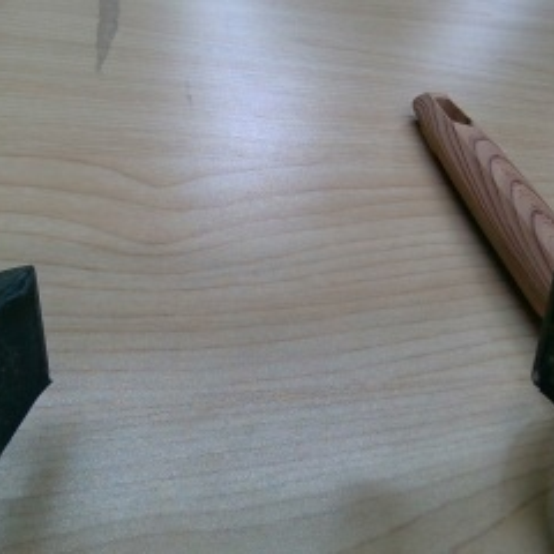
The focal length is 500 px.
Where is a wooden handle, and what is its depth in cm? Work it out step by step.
Pixel: (538, 248)
Opposite edges: (471, 213), (521, 175)
Apparent span = sqrt((521 - 471)^2 + (213 - 175)^2) = 63 px
Actual span: about 2.0 cm
Depth = focal length * actual span / apparent span = 500 * 2.0 / 63 = 15.9 cm
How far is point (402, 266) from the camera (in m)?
0.157
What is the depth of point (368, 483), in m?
0.113
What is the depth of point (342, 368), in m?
0.131
